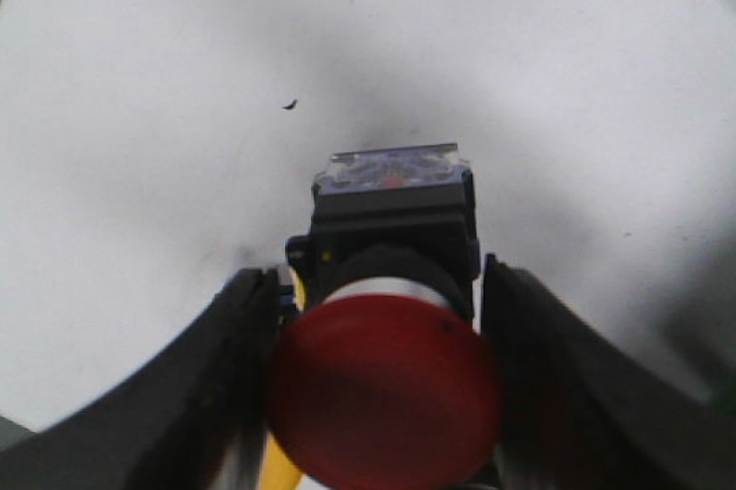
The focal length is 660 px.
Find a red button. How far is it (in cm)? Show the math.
Pixel: (384, 388)
Endpoints: (266, 397), (500, 397)
Apparent size = 500 - 266 = 234 px
Actual size: about 3.5 cm
Distance from the camera = focal length * actual size / apparent size = 660 * 3.5 / 234 = 9.9 cm
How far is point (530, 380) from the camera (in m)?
0.10
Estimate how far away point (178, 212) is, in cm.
22.6
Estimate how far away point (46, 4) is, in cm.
20.6
